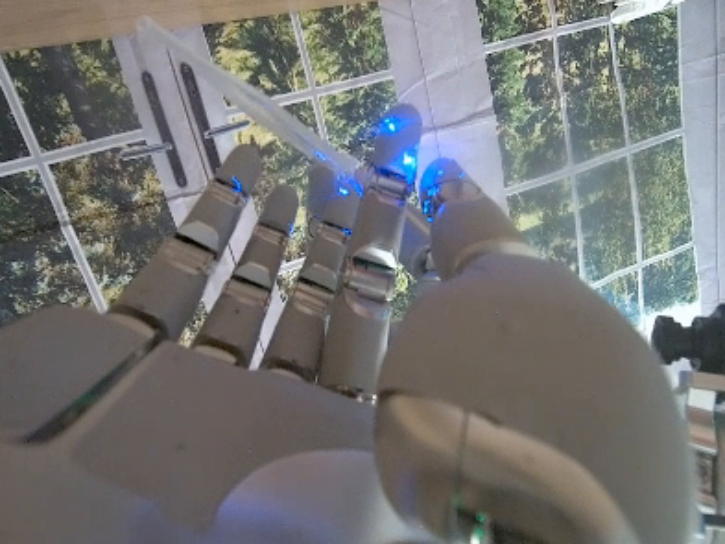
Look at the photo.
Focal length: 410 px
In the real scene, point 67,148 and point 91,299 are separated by 7 inches, point to point.
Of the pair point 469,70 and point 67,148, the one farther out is point 469,70.
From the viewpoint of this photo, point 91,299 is 20 inches away.
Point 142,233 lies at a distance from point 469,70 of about 19 inches.
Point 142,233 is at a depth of 20 inches.
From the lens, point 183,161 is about 20 inches away.
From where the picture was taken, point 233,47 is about 20 inches away.
